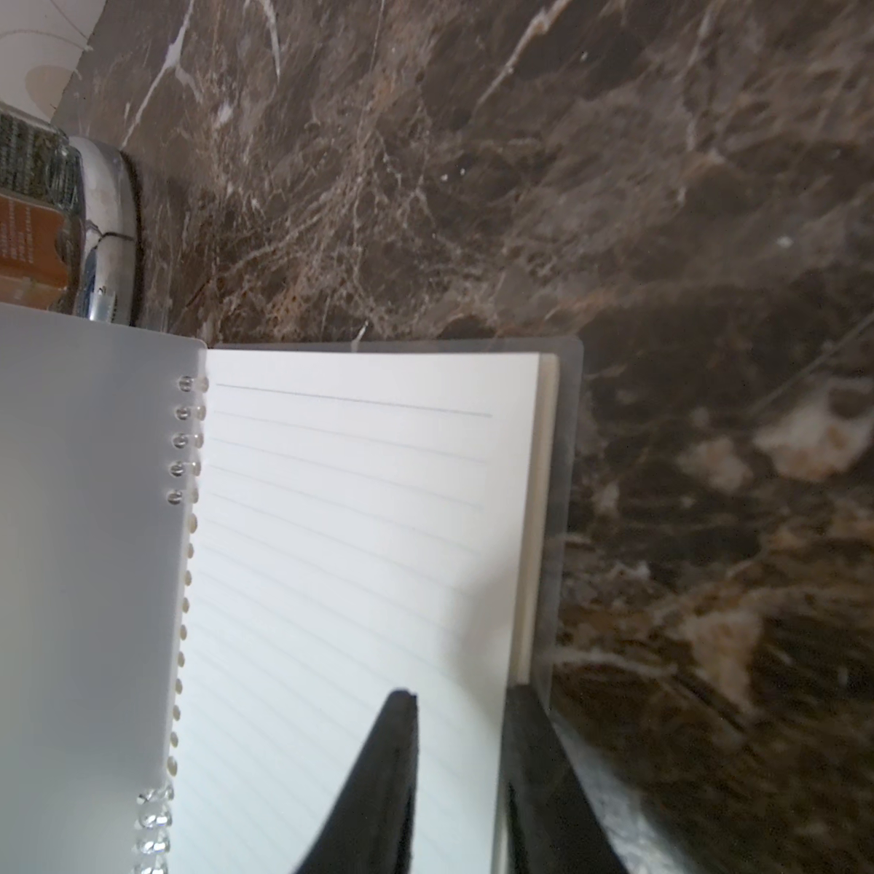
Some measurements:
Query: If the small notebook at (124, 553) drifted to the right in the image and the lined page at (367, 457) didn't move, would the two get closer horizontally?
[A] no
[B] yes
Result: B
Query: Sweeping the lined page at (367, 457) away from the small notebook at (124, 553) means moving it which way in the image, right or left?
[A] right
[B] left
Result: A
